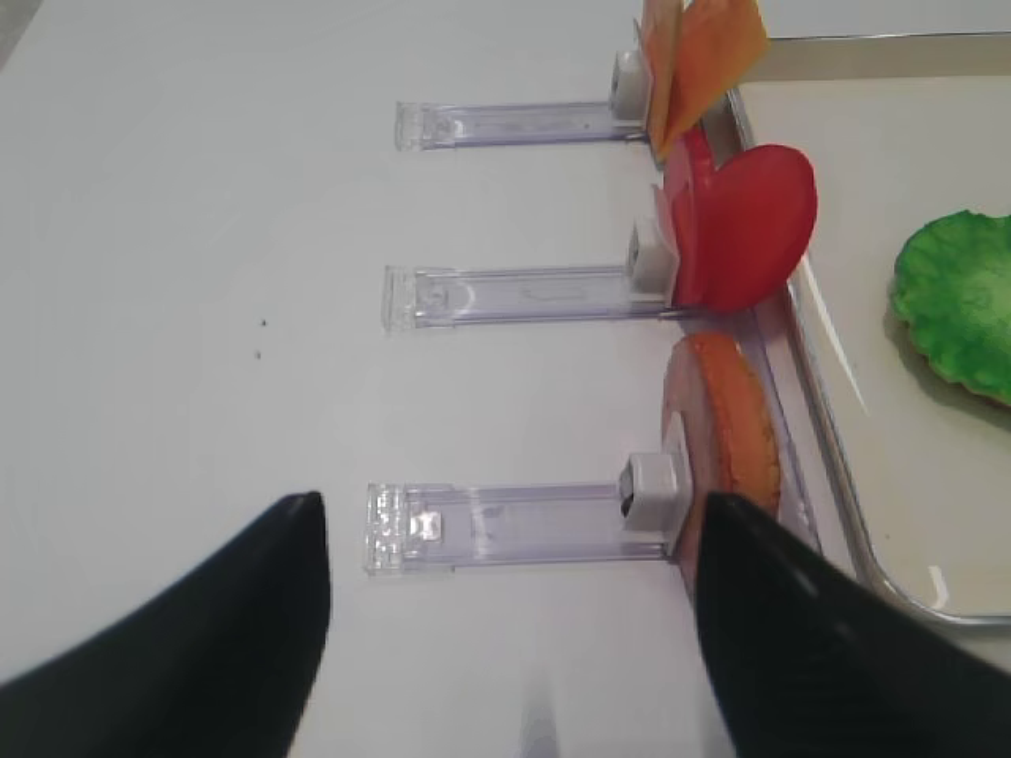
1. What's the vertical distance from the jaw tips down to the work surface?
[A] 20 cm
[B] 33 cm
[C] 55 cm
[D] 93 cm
[A]
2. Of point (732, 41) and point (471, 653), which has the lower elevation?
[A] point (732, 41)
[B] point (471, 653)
[B]
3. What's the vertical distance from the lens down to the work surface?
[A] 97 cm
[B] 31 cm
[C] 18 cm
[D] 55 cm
[B]
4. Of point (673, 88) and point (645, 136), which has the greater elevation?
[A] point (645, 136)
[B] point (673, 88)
[B]
